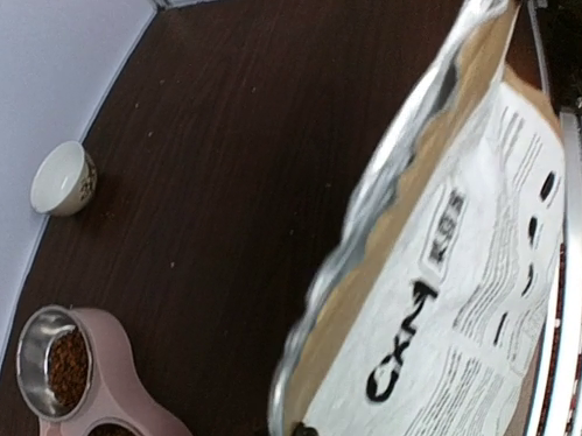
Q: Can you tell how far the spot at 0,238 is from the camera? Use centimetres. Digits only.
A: 51
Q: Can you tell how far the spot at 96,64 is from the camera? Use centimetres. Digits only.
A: 65
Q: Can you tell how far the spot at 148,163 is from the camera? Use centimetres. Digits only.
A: 54
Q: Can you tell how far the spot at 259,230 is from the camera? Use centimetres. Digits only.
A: 44
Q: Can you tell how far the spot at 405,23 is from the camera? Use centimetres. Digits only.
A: 51
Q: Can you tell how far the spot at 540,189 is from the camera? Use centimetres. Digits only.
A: 18
